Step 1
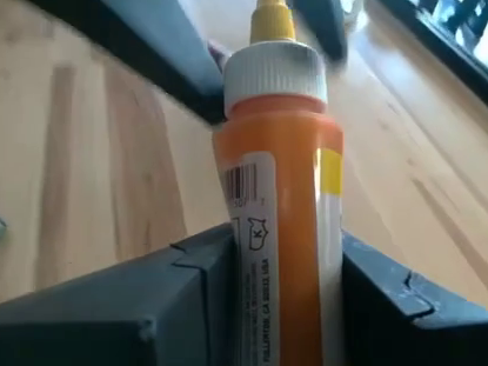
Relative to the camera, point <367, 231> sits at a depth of 26.0 centimeters.
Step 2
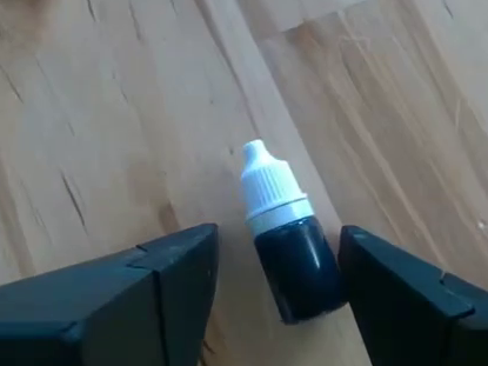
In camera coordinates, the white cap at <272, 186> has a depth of 9.3 centimeters.
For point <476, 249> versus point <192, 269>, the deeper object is point <476, 249>.
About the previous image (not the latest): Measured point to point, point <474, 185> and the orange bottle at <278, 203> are 28.6 centimeters apart.
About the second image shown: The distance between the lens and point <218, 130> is 10.9 centimeters.
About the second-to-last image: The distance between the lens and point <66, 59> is 34.1 centimeters.
